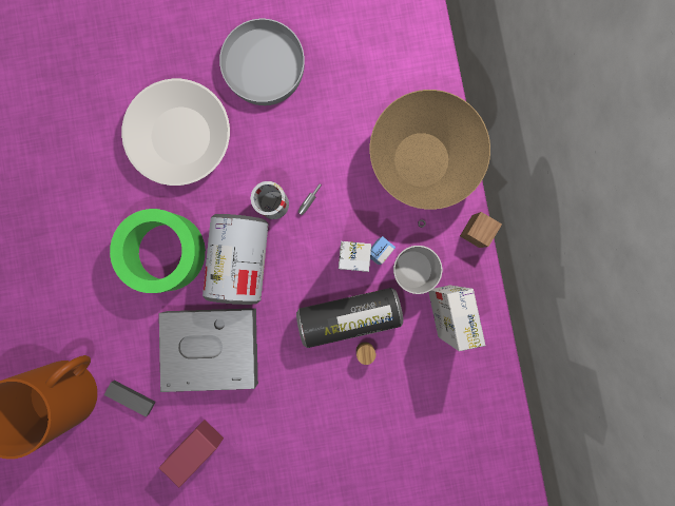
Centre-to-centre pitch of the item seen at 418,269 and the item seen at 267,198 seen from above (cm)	21.2 centimetres
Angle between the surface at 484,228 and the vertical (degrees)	90°
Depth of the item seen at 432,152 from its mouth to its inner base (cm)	5.7 centimetres
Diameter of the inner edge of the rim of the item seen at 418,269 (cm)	5.9 centimetres
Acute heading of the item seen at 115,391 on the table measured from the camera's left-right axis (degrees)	27°
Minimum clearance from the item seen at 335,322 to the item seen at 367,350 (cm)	1.3 centimetres
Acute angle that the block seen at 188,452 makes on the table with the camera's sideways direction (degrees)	46°
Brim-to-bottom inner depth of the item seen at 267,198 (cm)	5.3 centimetres
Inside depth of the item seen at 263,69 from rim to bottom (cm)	1.9 centimetres
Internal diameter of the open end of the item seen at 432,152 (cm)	15.0 centimetres
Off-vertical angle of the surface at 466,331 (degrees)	90°
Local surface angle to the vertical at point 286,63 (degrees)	90°
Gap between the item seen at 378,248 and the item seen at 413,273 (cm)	1.0 centimetres
